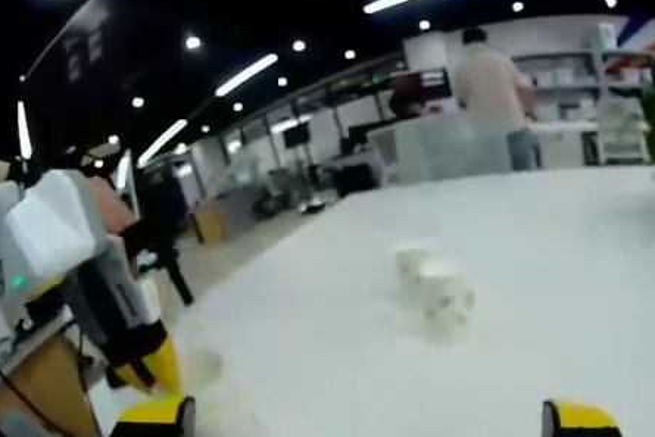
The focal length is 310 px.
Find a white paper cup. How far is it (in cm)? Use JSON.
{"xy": [445, 293], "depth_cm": 31.2}
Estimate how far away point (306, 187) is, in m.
5.220
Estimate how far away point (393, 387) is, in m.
0.298
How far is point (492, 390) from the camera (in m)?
0.256
